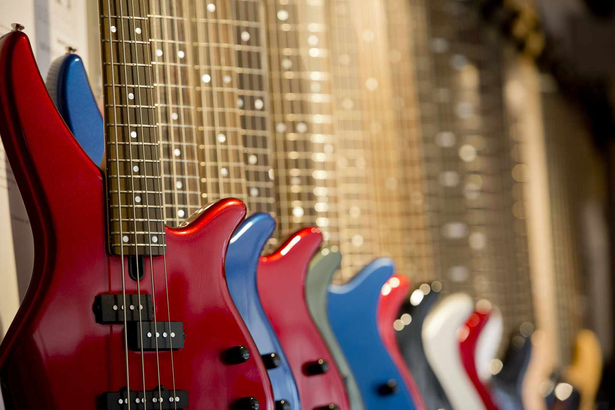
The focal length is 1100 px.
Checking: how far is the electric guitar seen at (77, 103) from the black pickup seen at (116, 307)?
22.7 cm
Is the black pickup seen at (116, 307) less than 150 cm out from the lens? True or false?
true
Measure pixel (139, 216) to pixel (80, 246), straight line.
5.7 cm
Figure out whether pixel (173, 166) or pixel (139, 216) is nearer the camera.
pixel (139, 216)
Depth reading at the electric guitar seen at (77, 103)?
99.0 cm
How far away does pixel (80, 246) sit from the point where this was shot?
85.0 cm
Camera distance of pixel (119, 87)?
91.2 cm
